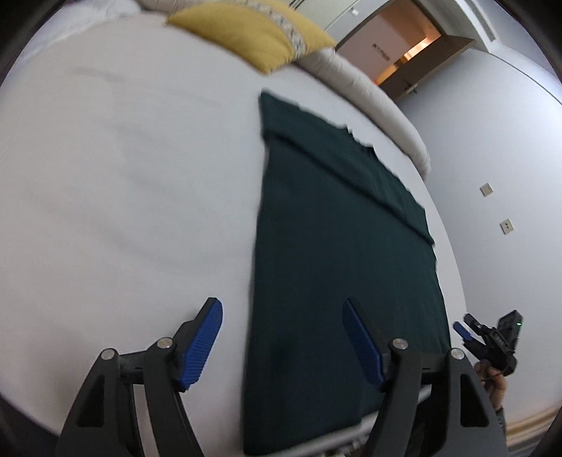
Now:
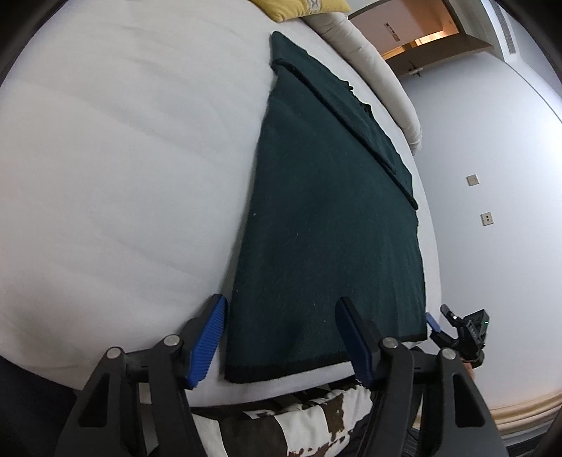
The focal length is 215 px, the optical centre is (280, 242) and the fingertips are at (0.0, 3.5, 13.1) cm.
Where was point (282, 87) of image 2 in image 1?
[275, 162]
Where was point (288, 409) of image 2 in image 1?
out of view
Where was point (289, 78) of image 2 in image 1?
[283, 149]
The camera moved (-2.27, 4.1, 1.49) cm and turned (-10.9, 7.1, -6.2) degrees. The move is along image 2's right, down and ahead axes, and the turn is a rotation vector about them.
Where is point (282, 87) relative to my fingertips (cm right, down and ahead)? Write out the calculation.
Match in image 1: (275, 162)
Lens distortion: too large to triangulate
Depth by eye ≈ 19.0 cm
Right of the camera ≈ 0.2 cm
Down from the camera ≈ -16.9 cm
From the fingertips = (right, down, depth) - fingertips = (0.2, -16.9, 19.0) - (0.0, 3.5, 13.1) = (0.2, -20.4, 5.9) cm
Is that point where the fingertips would close? no
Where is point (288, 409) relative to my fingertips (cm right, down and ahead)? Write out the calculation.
Match in image 1: out of view, so can't triangulate
Depth by eye ≈ 21.8 cm
Right of the camera ≈ 1.0 cm
Down from the camera ≈ 21.7 cm
From the fingertips = (right, down, depth) - fingertips = (1.0, 21.7, 21.8) - (0.0, 3.5, 13.1) = (1.0, 18.2, 8.7) cm
Is that point where the fingertips would close? no
